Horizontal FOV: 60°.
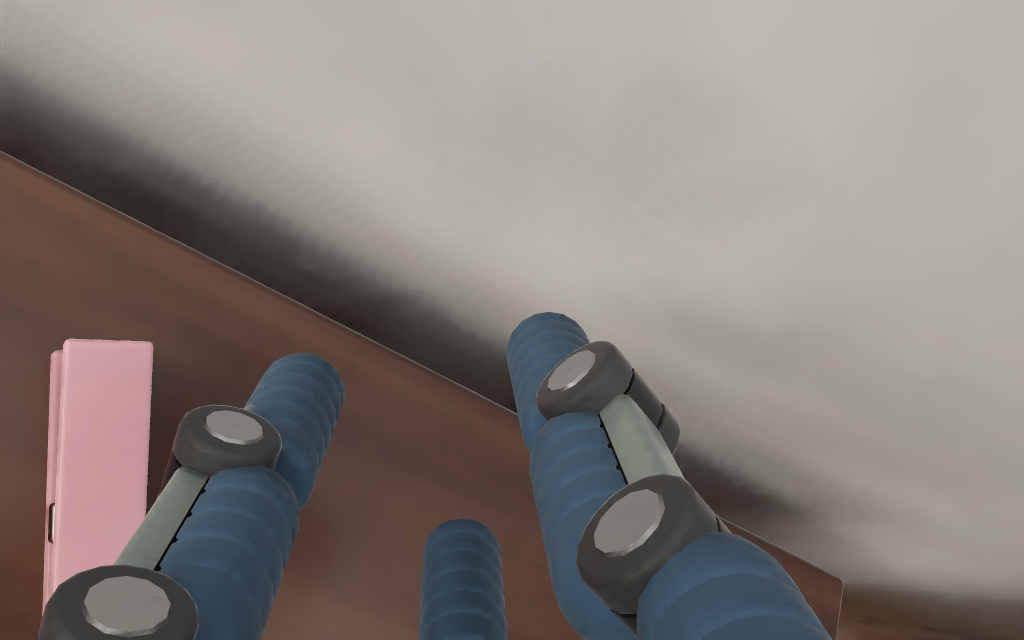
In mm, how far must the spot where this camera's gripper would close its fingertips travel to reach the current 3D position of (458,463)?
72

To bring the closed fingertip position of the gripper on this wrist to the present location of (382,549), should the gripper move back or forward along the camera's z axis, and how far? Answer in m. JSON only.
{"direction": "forward", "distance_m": 0.055}

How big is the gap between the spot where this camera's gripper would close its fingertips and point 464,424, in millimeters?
75

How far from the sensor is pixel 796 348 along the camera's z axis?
8.33 inches

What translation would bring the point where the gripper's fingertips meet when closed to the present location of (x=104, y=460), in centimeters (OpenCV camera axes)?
(-6.5, 0.1, 0.8)

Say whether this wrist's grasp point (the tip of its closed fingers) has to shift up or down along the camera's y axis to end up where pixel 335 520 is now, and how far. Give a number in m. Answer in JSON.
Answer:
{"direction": "down", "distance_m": 0.022}

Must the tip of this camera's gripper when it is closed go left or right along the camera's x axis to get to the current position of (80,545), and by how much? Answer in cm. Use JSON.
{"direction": "left", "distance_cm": 6.8}

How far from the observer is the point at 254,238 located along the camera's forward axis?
0.244 metres

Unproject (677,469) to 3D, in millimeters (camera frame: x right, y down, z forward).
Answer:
(21, 19, 114)

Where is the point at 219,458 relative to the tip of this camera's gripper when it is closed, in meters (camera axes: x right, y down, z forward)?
(-0.027, -0.007, -0.040)

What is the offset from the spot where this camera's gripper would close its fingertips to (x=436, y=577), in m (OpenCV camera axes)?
(0.000, 0.022, 0.003)

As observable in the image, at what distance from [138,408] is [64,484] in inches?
0.75

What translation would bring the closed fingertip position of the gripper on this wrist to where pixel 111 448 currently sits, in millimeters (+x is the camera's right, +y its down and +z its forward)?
(-64, -2, 9)

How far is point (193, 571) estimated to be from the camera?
0.335ft

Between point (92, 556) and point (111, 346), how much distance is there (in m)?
0.040

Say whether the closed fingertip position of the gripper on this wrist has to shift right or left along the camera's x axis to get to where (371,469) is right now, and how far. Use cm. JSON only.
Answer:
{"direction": "left", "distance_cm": 2.1}

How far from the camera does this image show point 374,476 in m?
0.221

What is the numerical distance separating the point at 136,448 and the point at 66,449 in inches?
0.49

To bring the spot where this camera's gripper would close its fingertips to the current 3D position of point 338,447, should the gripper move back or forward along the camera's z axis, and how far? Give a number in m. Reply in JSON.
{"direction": "forward", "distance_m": 0.053}

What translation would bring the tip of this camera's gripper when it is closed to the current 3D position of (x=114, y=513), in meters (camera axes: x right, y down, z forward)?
(-0.063, 0.011, 0.009)
